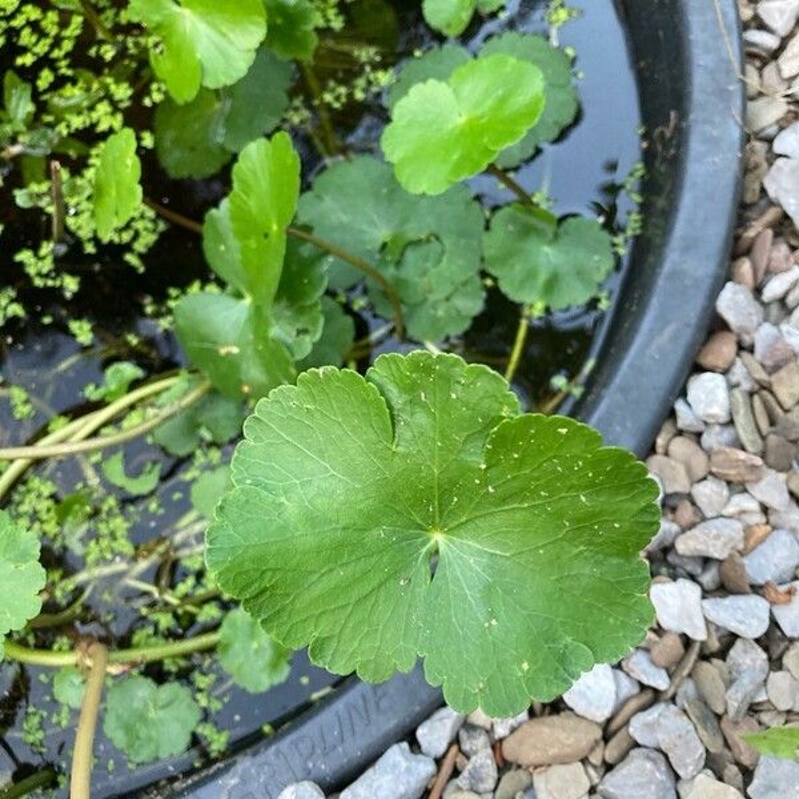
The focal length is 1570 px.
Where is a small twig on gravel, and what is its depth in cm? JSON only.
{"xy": [681, 671], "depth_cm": 52.9}
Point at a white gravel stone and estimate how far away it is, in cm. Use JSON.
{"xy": [738, 614], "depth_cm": 52.7}
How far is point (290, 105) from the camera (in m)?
0.65
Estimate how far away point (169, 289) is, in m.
0.63
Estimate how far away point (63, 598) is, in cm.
59.3
